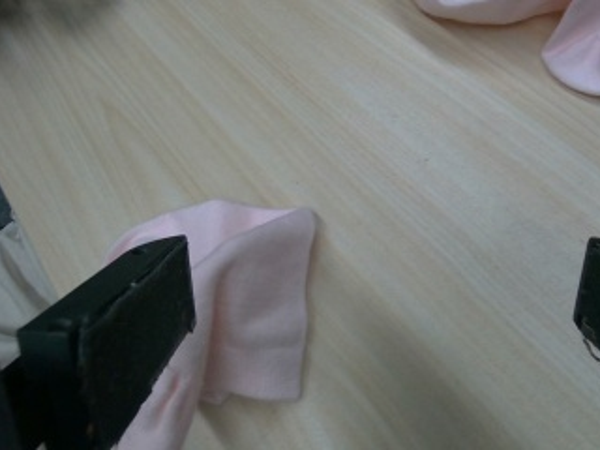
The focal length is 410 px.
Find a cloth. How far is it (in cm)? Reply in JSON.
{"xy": [239, 355], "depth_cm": 14.4}
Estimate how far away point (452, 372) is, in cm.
14.6
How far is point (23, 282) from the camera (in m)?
0.245
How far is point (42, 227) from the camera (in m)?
0.197
